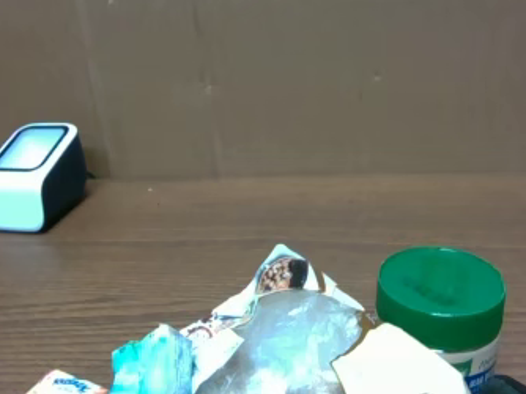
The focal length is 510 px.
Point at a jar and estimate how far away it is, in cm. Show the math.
Location: (441, 287)
Edges: (394, 256), (498, 344)
Span in the image = sqrt((498 - 394)^2 + (344 - 256)^2) = 136 px
Actual span: about 7.0 cm
Distance = focal length * actual span / span in the image = 510 * 7.0 / 136 = 26.2 cm
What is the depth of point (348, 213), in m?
0.53
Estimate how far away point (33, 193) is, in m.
0.54
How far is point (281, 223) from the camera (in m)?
0.53
